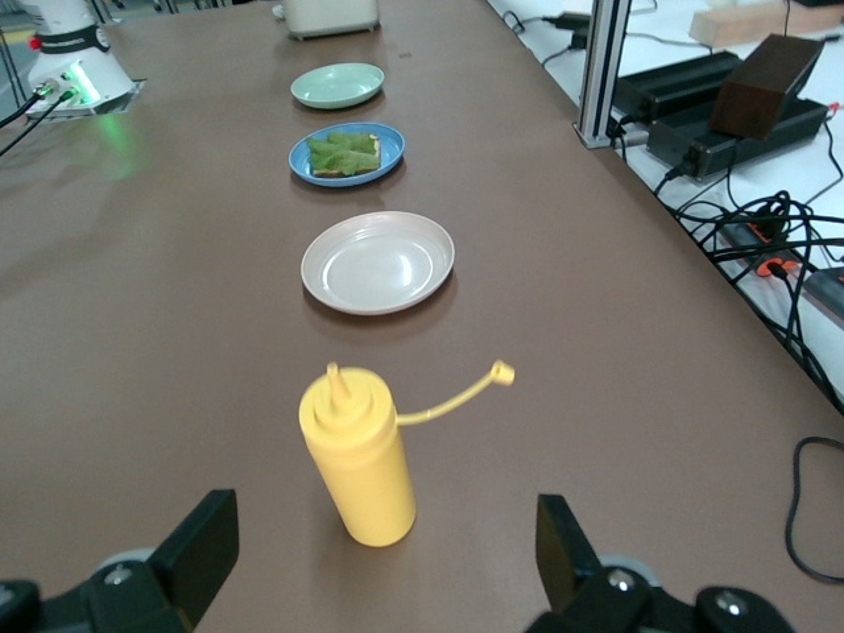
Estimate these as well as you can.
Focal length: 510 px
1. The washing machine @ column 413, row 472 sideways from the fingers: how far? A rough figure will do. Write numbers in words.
Washing machine not visible
